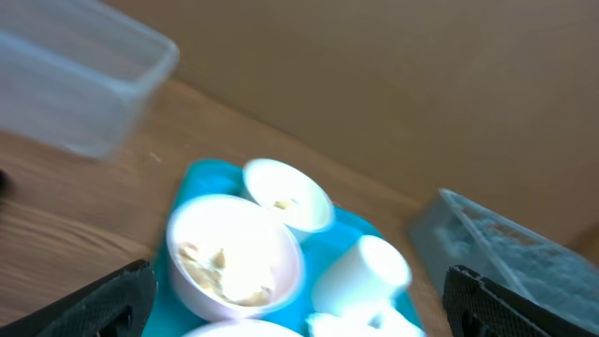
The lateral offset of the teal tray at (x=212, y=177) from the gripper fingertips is 11 cm left.
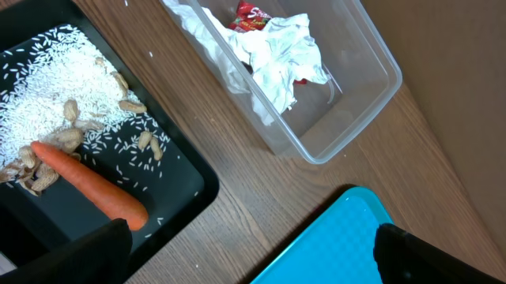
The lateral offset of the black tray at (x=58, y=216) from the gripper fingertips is 21 cm left.
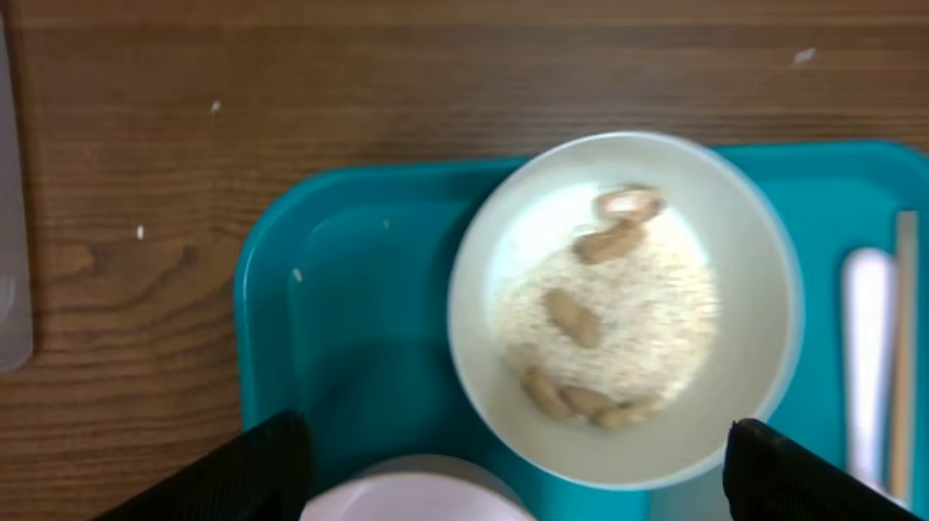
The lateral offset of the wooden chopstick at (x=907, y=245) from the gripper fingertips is 17 cm right.
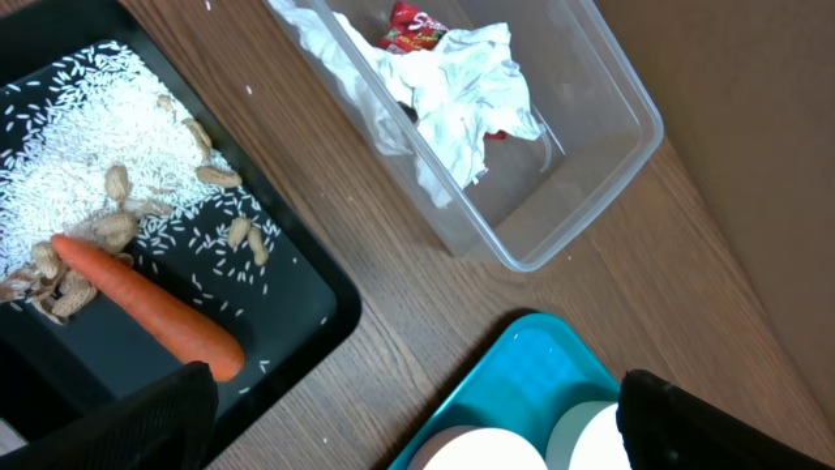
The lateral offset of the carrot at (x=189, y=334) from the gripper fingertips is 14 cm left.
